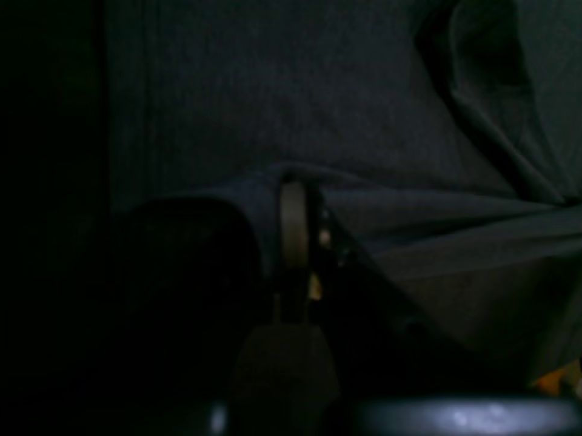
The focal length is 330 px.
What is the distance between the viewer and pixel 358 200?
169 mm

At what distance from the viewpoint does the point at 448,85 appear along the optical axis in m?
0.200

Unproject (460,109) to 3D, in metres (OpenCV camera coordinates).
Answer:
(0.105, -0.067, 0.205)

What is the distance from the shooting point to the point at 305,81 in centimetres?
15.5

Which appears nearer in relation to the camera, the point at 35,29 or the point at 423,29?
the point at 35,29

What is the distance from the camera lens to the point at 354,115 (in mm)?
169

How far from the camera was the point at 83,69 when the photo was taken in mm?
120

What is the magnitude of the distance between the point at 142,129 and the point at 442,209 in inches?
6.61

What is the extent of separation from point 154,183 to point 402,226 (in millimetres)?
130

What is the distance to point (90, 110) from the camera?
0.122m

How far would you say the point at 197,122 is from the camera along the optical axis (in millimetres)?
133

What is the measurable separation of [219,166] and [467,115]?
0.529 ft

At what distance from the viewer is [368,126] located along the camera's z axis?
0.174 m

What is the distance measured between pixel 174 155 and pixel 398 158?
0.395ft

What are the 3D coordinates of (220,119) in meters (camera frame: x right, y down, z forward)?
(-0.029, -0.041, 0.138)

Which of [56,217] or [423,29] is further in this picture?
[423,29]

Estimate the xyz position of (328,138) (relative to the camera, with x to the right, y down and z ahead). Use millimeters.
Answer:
(18, -39, 163)

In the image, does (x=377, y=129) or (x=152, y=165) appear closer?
(x=152, y=165)

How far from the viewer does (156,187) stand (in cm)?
12.6

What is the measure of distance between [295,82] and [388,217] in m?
0.085

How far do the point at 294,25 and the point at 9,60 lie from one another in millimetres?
116
